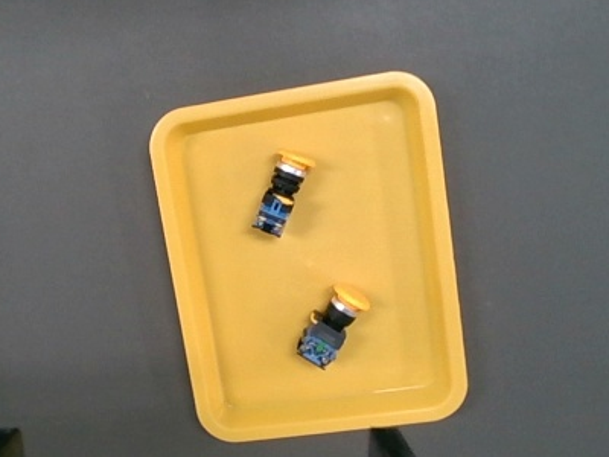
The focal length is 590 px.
The estimated width of the yellow tray is 26.7 cm.
